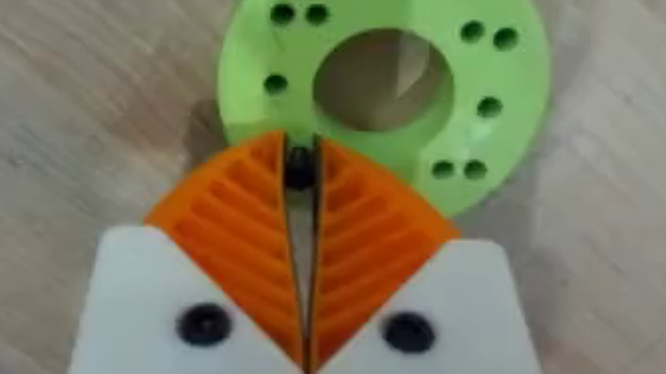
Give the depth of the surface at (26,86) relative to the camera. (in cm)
20.9cm
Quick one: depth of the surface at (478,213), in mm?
234mm
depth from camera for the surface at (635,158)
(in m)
0.227m
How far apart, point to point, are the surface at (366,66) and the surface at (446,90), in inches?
1.0in
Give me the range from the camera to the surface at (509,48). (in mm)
203mm
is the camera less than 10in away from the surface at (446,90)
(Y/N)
Y
